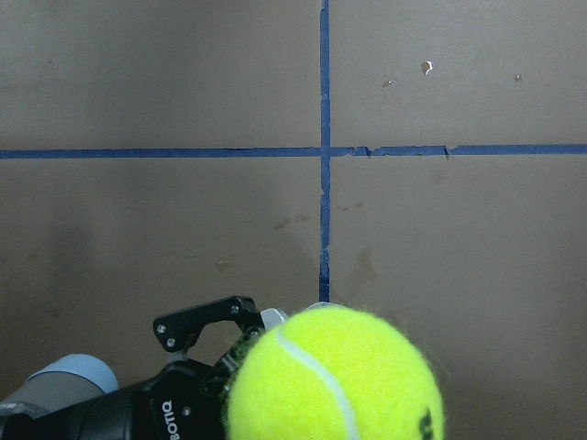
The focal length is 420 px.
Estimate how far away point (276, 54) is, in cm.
47.2
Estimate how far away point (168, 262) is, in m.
0.462
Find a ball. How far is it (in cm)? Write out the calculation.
Position in the image: (335, 373)
Edge pixels: (238, 373), (432, 373)
Span in the image = 432 − 238 = 194 px
Real span ≈ 7.4 cm
Depth = focal length × real span / span in the image = 420 × 7.4 / 194 = 16.0 cm
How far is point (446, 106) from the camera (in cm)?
45.0
